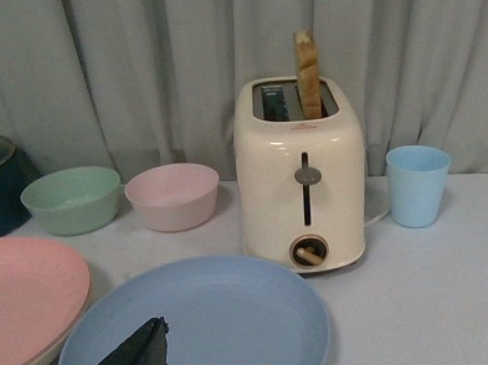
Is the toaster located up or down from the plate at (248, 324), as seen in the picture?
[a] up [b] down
[a] up
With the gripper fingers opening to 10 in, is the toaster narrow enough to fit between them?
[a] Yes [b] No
[a] Yes
